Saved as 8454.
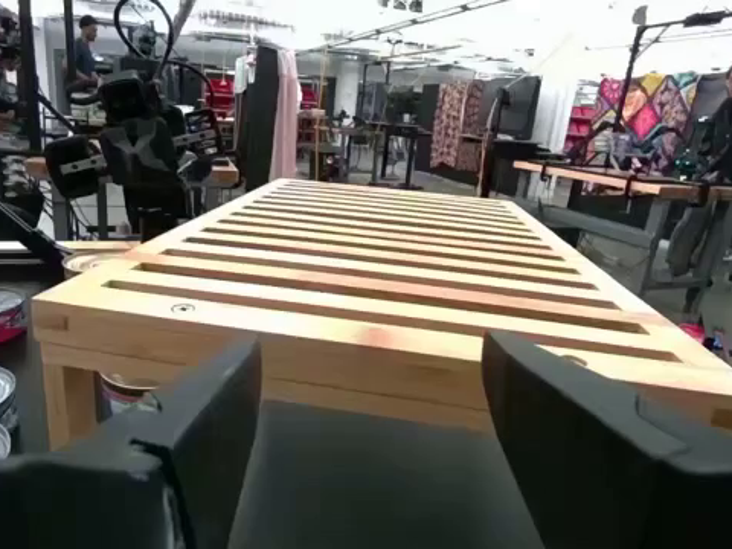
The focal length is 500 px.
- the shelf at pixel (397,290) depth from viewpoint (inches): 9.1
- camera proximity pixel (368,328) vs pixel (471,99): pixel (368,328)
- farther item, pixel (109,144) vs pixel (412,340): pixel (109,144)
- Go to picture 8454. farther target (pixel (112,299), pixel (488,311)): pixel (488,311)
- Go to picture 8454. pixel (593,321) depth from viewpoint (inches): 8.8
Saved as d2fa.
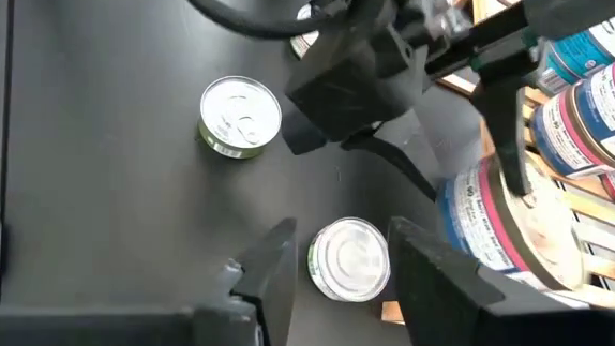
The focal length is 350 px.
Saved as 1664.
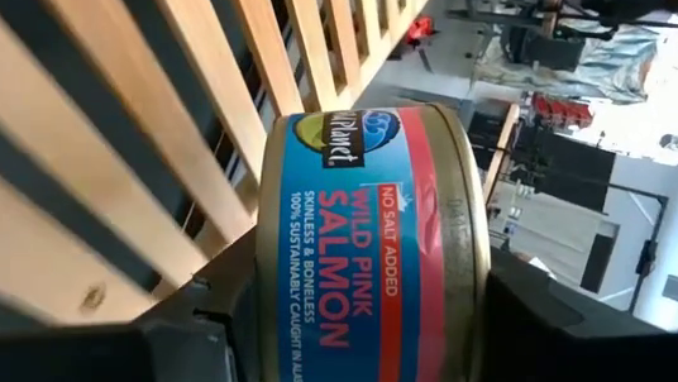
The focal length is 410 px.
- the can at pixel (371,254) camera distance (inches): 2.9
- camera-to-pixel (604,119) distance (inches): 124.2
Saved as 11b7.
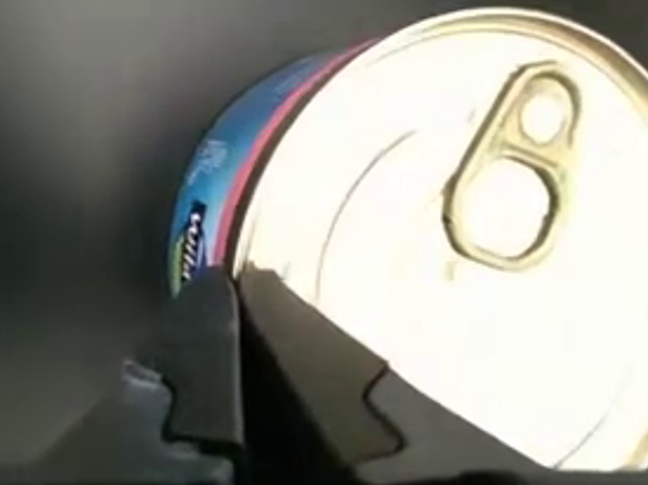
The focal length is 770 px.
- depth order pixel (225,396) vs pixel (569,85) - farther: pixel (569,85)
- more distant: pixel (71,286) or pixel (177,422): pixel (71,286)
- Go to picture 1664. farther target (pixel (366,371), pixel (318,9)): pixel (318,9)
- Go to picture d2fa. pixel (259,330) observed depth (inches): 2.4
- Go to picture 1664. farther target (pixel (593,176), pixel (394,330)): pixel (593,176)
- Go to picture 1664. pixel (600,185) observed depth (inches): 108.0
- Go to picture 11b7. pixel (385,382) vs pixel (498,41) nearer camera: pixel (385,382)
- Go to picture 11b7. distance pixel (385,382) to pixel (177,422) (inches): 0.8
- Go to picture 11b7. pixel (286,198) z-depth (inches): 4.3
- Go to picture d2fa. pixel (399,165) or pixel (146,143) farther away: pixel (146,143)
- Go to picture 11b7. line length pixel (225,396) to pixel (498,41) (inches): 3.0
